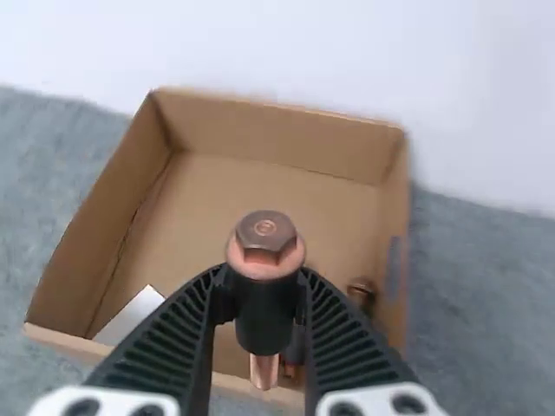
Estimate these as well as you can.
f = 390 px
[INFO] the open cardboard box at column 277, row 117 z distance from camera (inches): 11.4
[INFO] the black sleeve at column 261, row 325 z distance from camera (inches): 4.6
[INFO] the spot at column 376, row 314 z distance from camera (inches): 9.9
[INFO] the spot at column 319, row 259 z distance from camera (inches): 11.6
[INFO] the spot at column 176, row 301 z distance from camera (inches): 4.1
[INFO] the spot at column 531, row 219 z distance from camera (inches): 12.7
